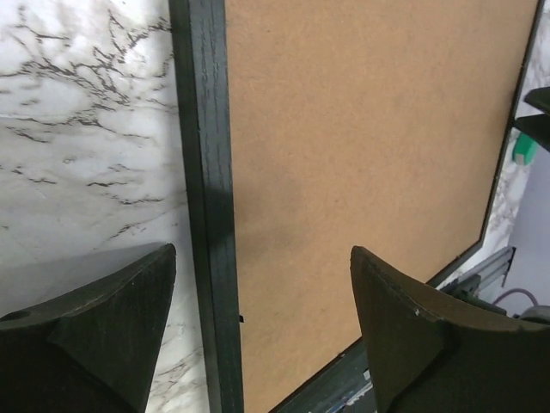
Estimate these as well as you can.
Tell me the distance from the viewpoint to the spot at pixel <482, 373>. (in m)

0.056 metres

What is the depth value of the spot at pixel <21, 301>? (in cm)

11.7 centimetres

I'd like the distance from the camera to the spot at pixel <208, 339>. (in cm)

17.4 centimetres

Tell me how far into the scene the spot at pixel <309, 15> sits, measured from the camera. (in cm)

15.6 centimetres

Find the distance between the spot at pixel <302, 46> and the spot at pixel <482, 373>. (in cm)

14.9 centimetres

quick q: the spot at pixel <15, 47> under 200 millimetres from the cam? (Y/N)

Y

